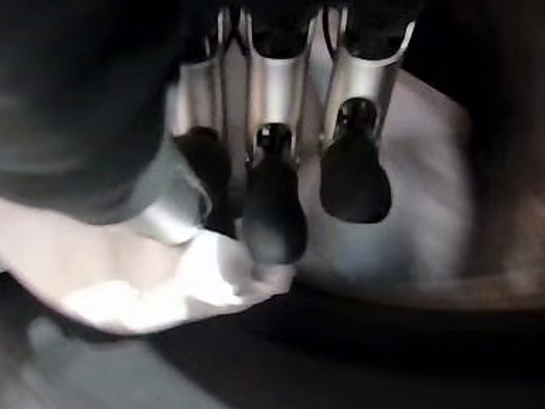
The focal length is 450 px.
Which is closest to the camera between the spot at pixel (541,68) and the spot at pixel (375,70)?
spot at pixel (375,70)
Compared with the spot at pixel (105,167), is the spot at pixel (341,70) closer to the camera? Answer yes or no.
No
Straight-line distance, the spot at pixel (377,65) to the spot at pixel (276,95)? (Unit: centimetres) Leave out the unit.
2.5
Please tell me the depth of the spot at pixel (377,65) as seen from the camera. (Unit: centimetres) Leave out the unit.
11.4
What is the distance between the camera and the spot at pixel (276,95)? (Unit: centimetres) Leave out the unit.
12.2
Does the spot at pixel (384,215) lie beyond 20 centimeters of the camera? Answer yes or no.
No
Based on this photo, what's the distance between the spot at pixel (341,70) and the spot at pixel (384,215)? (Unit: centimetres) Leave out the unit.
3.7
